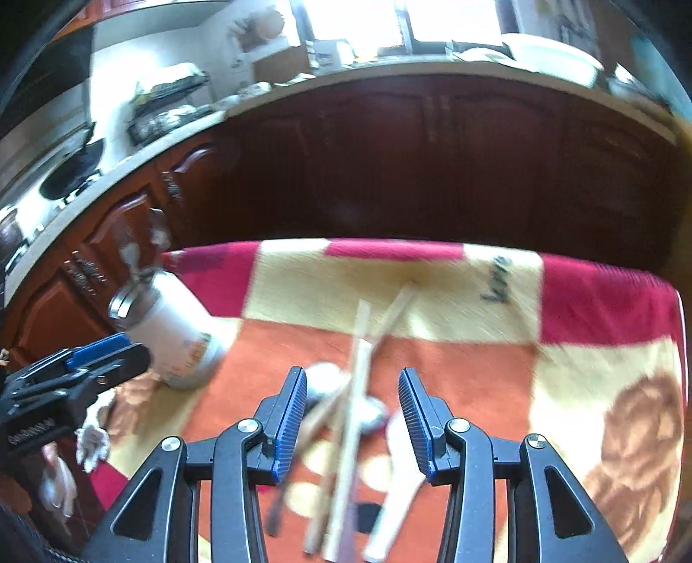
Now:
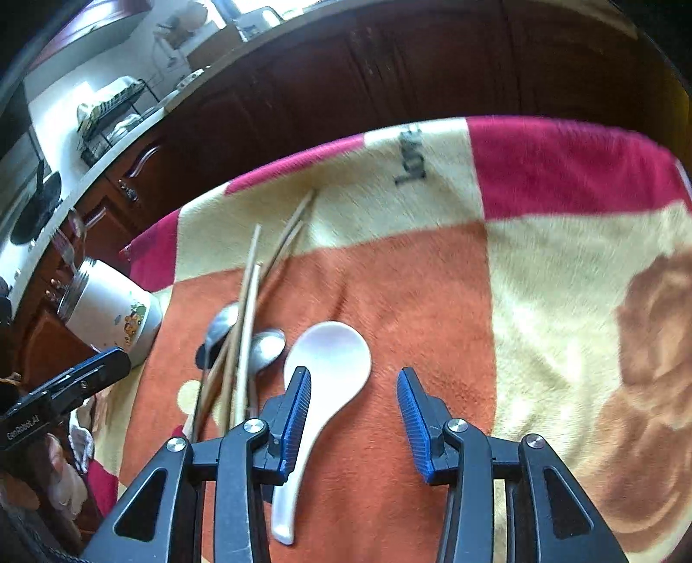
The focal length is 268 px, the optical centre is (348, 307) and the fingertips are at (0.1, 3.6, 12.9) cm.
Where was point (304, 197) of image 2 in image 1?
[404, 286]
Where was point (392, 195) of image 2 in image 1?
[479, 309]
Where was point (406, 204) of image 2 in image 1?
[488, 319]
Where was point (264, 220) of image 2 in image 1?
[364, 295]
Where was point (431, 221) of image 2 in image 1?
[504, 337]
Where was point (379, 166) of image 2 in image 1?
[473, 282]
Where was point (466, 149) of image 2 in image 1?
[537, 285]
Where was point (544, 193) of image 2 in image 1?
[578, 327]
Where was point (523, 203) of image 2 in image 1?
[564, 333]
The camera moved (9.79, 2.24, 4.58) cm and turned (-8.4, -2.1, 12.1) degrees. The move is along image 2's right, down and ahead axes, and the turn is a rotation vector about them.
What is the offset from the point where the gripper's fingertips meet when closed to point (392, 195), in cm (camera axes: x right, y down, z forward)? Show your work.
Same point in image 1: (479, 309)
Lens distortion: too large to triangulate
Depth ≈ 18.3 cm
Right of the camera ≈ 3.2 cm
Down from the camera ≈ -8.2 cm
From the fingertips = (right, down, depth) - fingertips = (3.2, -8.2, 18.3) - (0.1, 3.6, 12.9) = (3.1, -11.8, 5.4) cm
If I closed now, would that point be between the fingertips? no
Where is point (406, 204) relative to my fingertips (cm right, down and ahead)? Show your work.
Same point in image 1: (488, 319)
Lens distortion: too large to triangulate
Depth ≈ 17.8 cm
Right of the camera ≈ 4.2 cm
Down from the camera ≈ -7.4 cm
From the fingertips = (right, down, depth) - fingertips = (4.2, -7.4, 17.8) - (0.1, 3.6, 12.9) = (4.1, -11.0, 4.9) cm
If I closed now, would that point be between the fingertips? no
